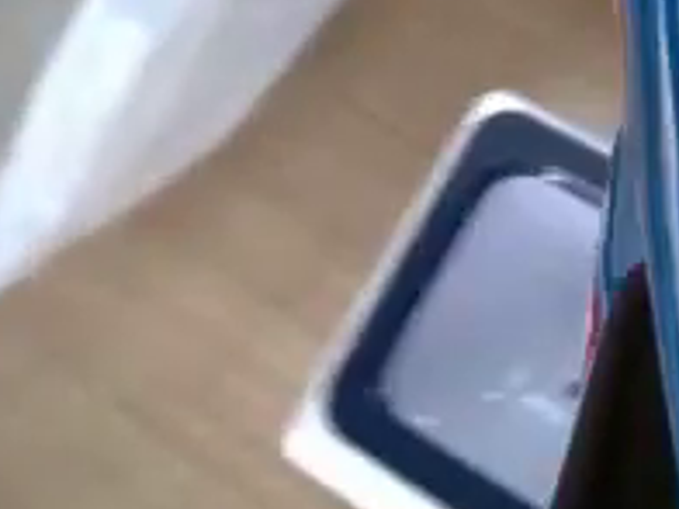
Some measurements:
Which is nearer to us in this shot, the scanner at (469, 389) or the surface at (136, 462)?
the scanner at (469, 389)
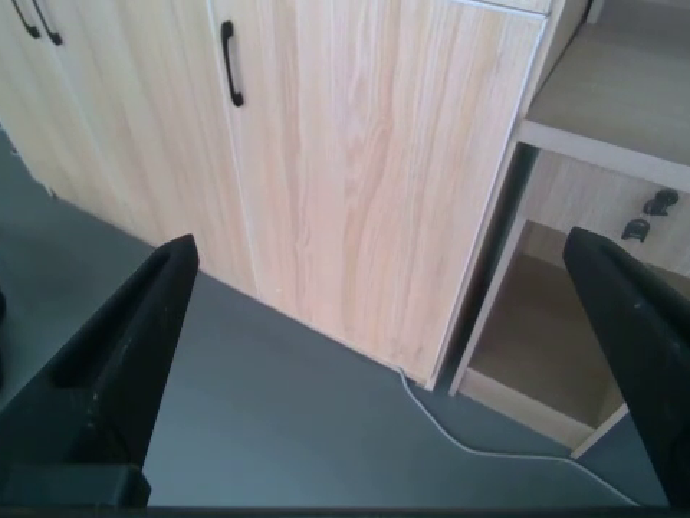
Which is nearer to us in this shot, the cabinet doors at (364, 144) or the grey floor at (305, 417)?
the cabinet doors
